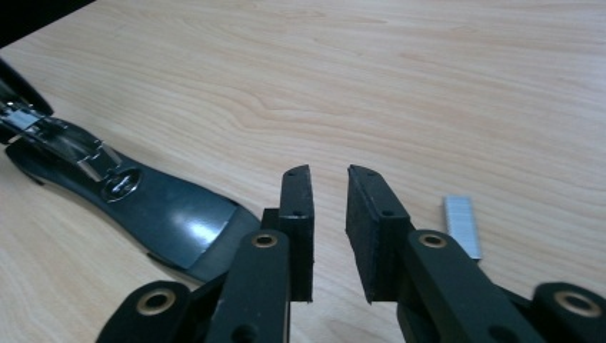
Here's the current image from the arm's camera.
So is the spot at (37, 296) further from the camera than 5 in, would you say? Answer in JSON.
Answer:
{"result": true}
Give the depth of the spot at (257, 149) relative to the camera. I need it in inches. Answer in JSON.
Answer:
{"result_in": 8.9}
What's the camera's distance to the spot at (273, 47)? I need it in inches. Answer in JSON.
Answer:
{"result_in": 12.5}
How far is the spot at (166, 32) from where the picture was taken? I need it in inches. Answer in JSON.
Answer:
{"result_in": 15.2}
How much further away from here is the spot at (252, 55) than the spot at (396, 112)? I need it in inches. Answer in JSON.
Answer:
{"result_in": 3.5}
